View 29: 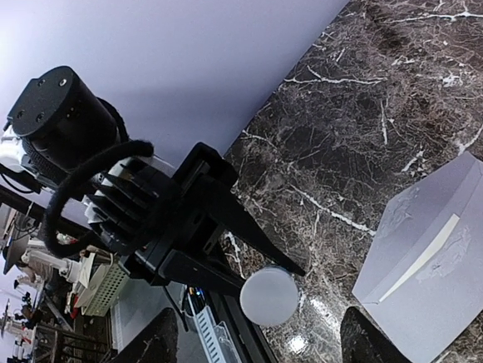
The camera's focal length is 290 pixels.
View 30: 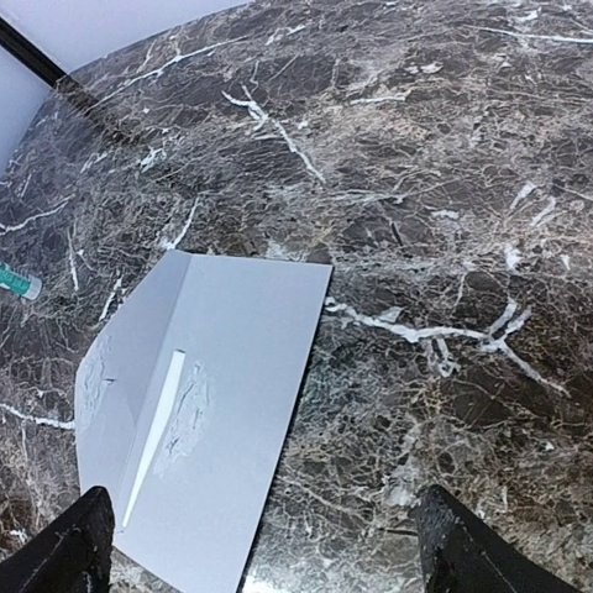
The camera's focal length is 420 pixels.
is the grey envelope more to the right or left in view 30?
left

